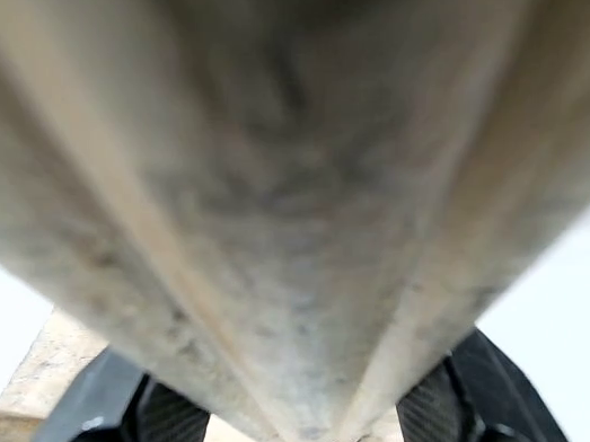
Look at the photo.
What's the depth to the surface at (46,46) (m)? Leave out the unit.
0.032
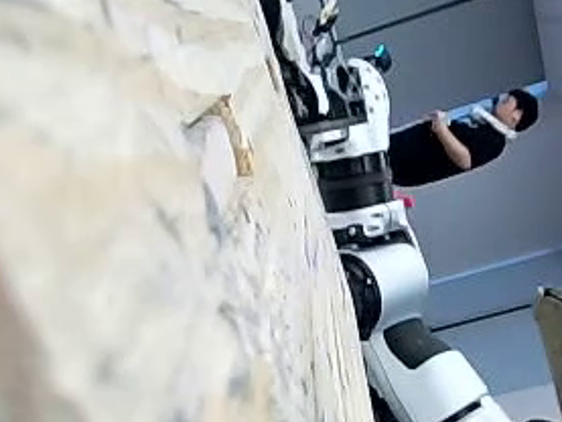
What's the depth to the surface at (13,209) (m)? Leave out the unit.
0.051
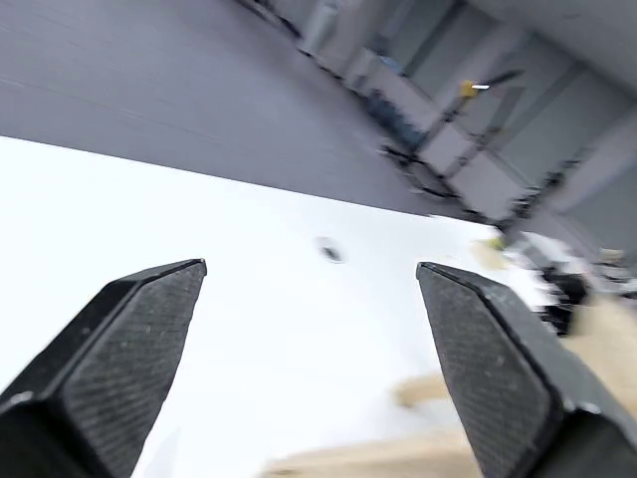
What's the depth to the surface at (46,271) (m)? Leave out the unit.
0.252
